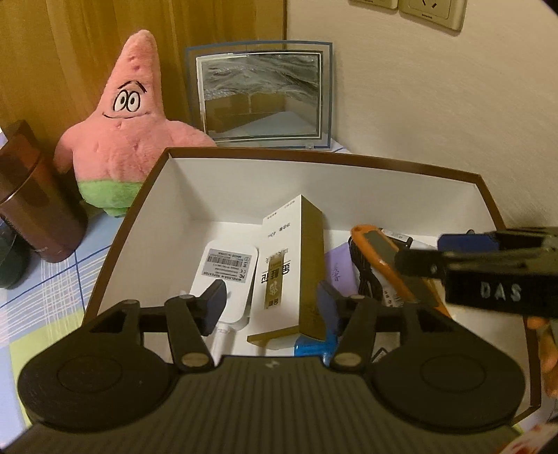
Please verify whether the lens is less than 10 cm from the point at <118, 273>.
no
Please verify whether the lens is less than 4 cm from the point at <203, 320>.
no
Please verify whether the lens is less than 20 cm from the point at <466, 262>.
yes
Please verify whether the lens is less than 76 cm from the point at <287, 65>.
yes
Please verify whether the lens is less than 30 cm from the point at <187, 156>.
yes
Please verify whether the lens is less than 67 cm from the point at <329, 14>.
yes
